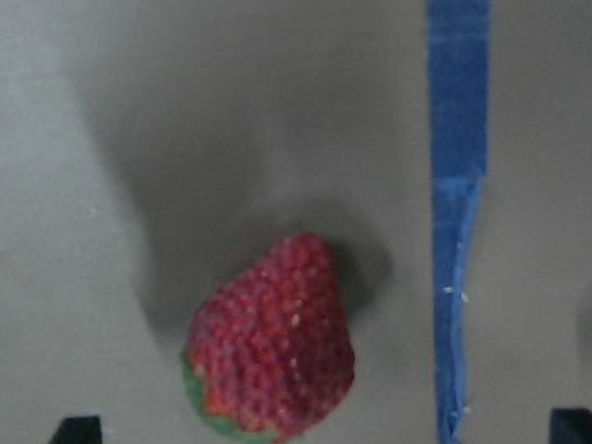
- Robot, is the strawberry seen at [269, 356] under 100 millimeters from your finger tips? (yes/no)
- Yes.
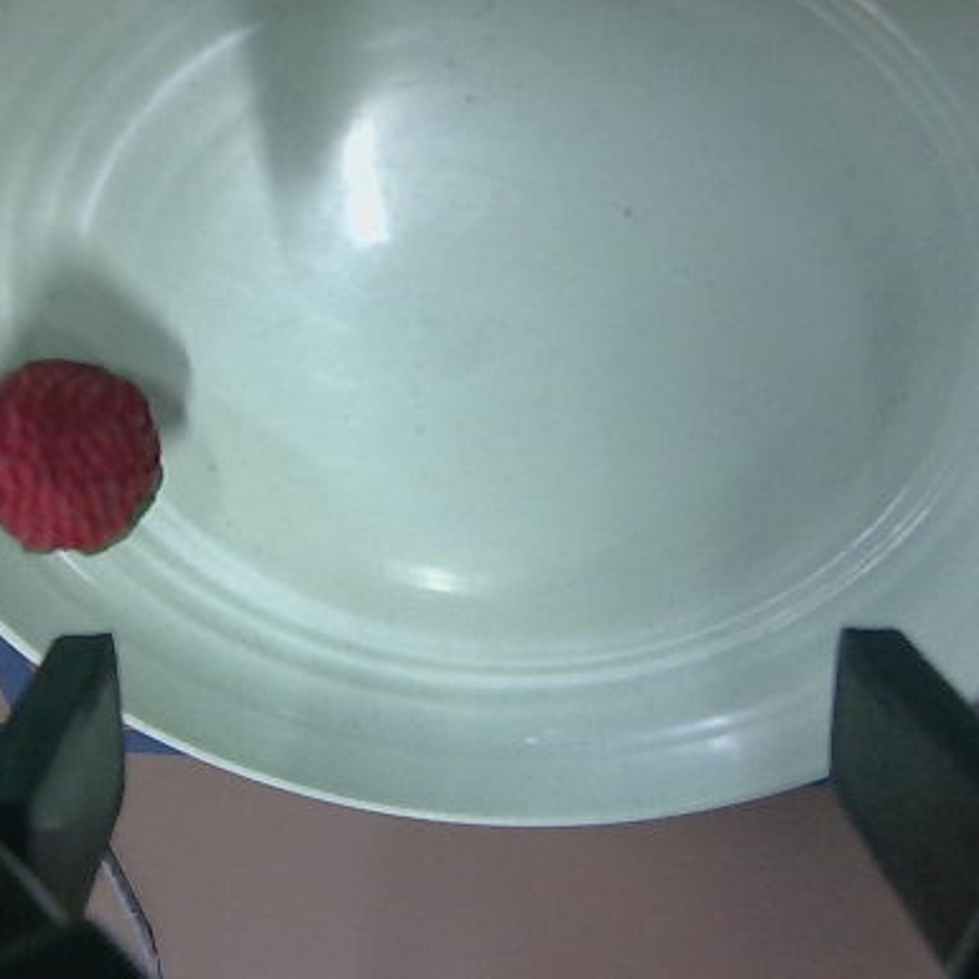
- Robot, is the strawberry seen at [59, 438] under 200 millimeters from your finger tips? (yes/no)
- Yes.
